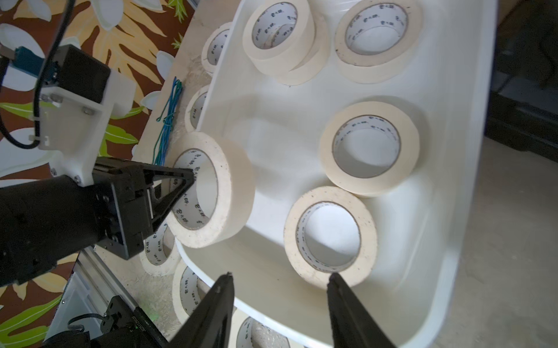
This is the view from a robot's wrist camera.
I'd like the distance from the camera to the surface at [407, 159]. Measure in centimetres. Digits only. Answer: 22.7
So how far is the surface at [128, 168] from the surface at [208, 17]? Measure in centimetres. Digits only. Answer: 53.2
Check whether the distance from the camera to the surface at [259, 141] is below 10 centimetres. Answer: No
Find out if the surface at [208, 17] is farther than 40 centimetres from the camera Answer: Yes
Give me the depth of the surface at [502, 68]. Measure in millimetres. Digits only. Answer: 179
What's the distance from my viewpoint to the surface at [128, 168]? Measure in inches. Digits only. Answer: 6.3
